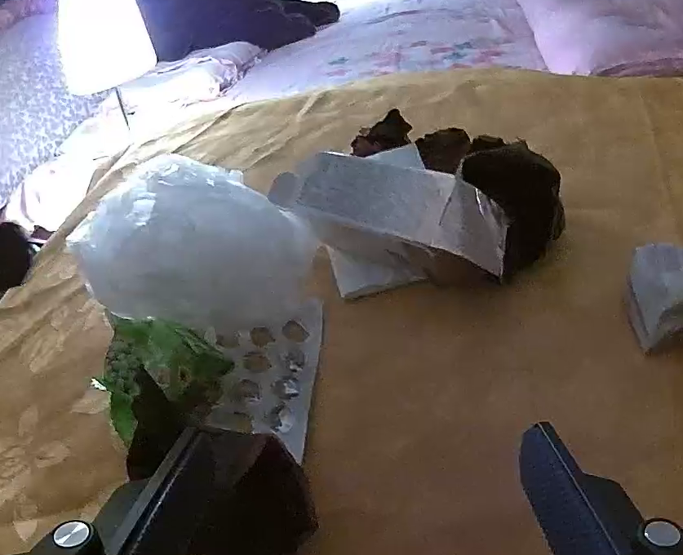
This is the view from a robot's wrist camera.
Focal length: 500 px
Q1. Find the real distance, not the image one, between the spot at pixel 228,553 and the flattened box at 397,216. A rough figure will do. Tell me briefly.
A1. Roughly 140 millimetres.

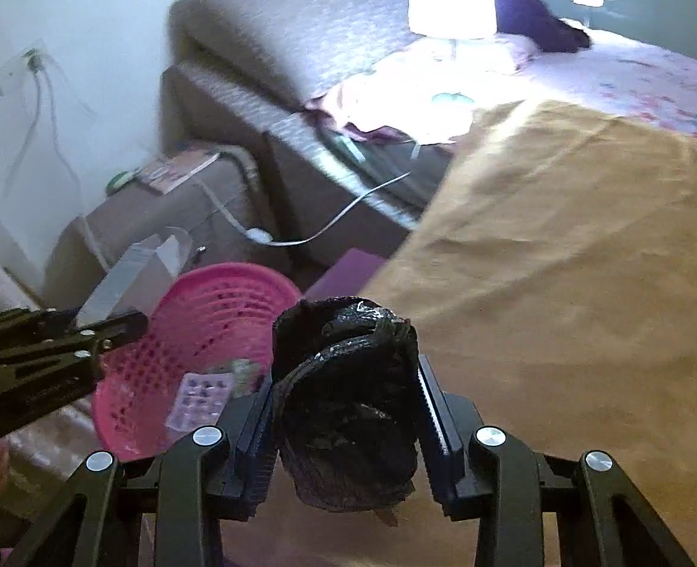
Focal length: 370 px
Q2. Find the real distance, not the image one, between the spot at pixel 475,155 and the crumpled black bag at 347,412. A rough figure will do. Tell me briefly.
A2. Roughly 284 millimetres.

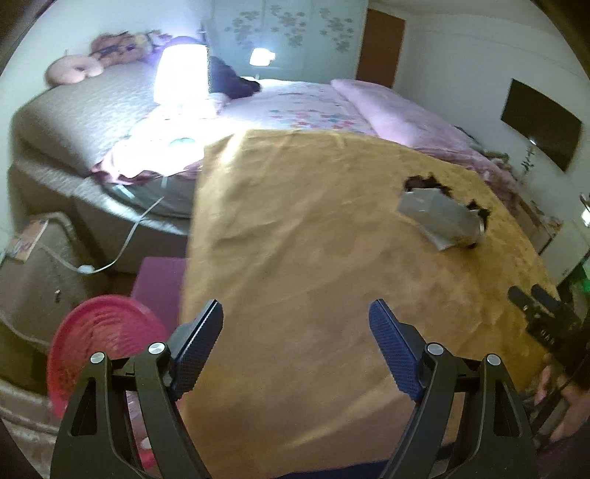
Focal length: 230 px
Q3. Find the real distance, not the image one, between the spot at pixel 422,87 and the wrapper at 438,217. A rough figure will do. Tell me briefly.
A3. Roughly 3768 millimetres.

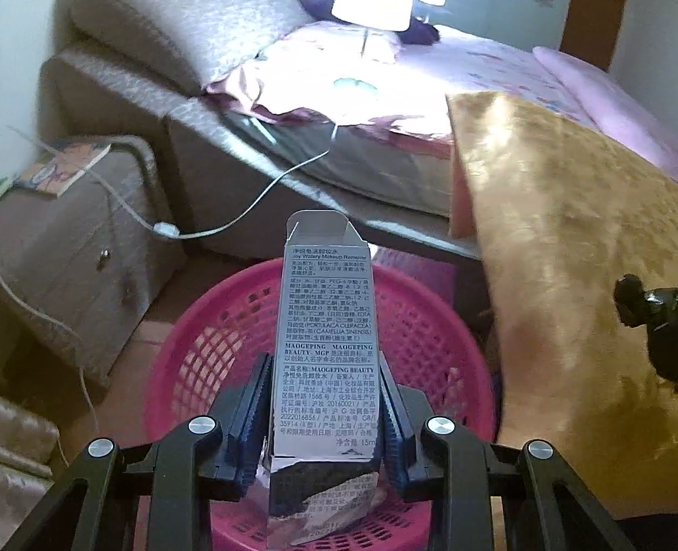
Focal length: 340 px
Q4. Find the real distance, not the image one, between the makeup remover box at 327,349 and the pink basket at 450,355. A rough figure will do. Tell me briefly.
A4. Roughly 143 millimetres.

